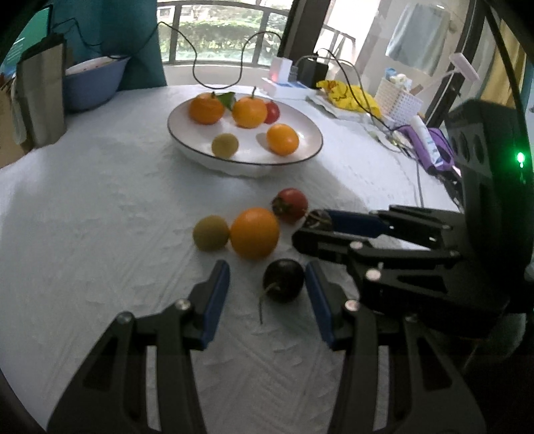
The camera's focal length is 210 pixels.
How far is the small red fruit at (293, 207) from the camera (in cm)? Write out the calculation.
Physical size: about 2.7 cm
Edges: (277, 193), (303, 216)
Apparent size = sqrt((303 - 277)^2 + (216 - 193)^2) = 35 px
Distance = focal length * physical size / apparent size = 210 * 2.7 / 35 = 16.2 cm
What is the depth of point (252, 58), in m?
1.46
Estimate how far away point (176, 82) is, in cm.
134.0
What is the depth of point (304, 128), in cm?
24.6
